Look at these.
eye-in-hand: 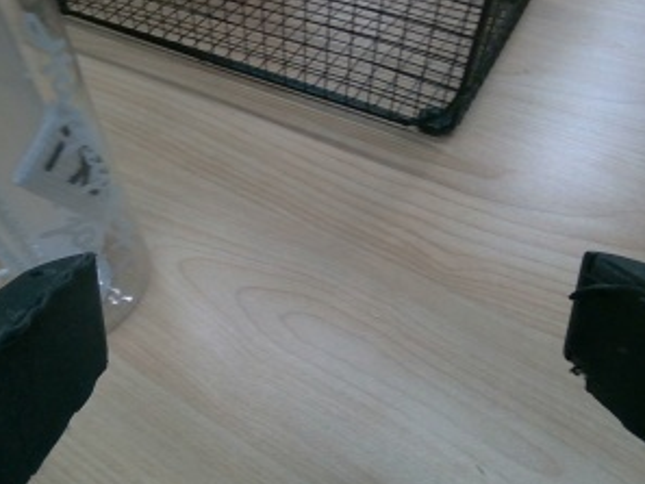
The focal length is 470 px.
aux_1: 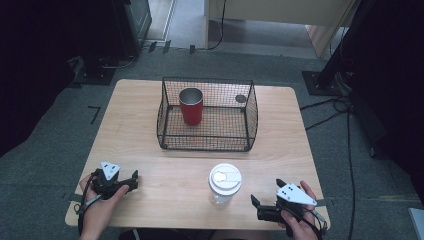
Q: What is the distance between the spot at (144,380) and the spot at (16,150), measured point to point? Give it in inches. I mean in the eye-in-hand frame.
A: approx. 3.5 in
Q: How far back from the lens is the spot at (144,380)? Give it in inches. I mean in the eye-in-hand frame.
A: approx. 6.5 in
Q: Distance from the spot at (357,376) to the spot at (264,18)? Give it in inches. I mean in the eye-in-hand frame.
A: approx. 10.7 in
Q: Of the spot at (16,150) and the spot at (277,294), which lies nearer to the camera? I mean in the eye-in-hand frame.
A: the spot at (16,150)
